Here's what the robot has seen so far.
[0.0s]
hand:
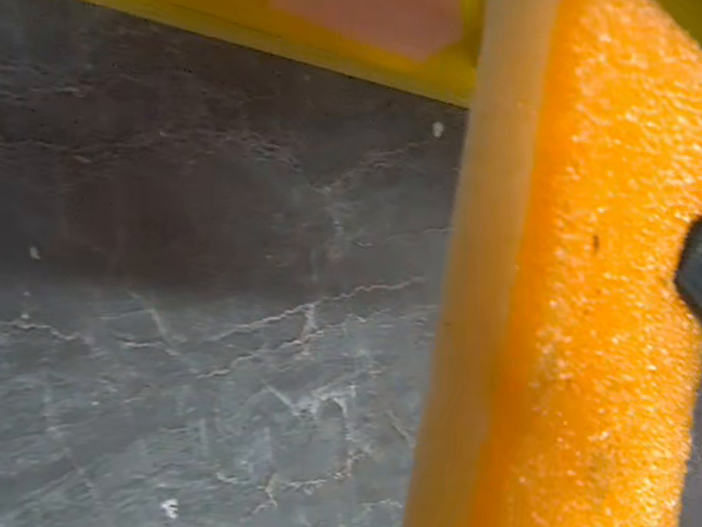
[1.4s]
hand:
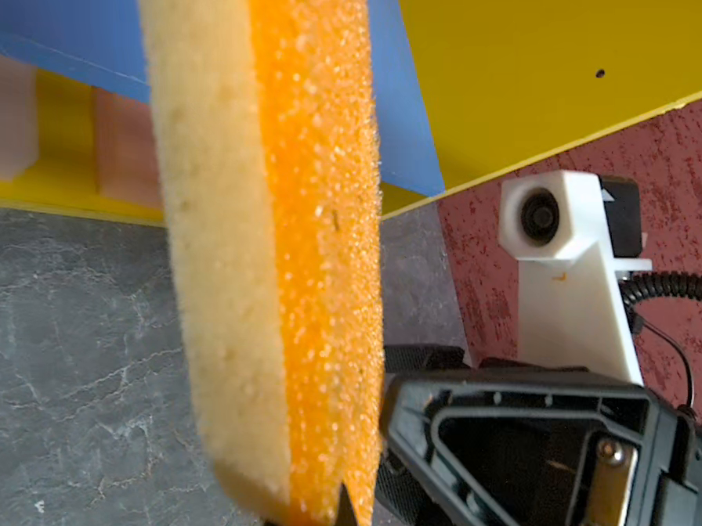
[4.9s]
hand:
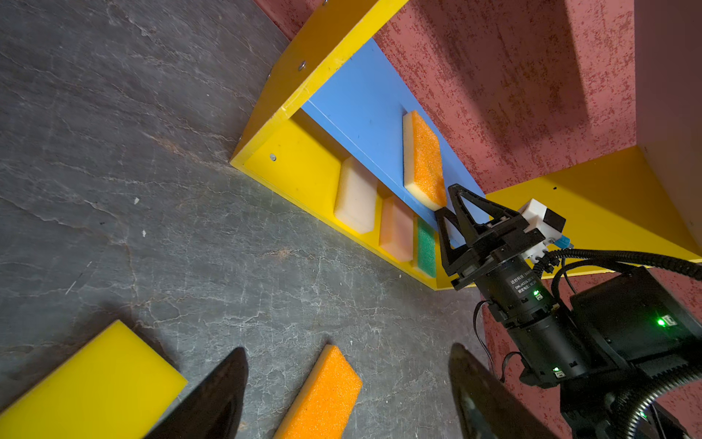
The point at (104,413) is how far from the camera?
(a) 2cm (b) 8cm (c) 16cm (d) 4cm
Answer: c
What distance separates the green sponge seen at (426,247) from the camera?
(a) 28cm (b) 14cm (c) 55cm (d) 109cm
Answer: c
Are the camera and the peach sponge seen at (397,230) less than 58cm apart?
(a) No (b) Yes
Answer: b
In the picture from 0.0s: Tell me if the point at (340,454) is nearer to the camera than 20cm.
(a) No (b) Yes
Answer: a
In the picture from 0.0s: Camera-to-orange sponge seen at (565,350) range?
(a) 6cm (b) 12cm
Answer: b
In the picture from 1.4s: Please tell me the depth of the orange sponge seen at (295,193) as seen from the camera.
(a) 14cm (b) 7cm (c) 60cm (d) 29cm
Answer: b
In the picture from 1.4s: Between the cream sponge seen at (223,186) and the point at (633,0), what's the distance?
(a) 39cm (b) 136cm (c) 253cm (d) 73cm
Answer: a
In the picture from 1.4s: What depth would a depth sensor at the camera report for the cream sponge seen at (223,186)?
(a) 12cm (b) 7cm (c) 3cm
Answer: b
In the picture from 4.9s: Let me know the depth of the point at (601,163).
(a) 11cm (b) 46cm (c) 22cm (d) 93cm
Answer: b
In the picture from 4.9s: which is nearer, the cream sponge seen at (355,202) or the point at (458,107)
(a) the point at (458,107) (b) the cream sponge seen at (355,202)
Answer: b
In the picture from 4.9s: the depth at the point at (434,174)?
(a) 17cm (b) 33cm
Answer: b
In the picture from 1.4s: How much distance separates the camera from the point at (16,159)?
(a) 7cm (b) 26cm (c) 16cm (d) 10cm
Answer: b
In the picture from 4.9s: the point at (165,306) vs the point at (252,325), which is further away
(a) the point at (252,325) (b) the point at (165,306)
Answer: a
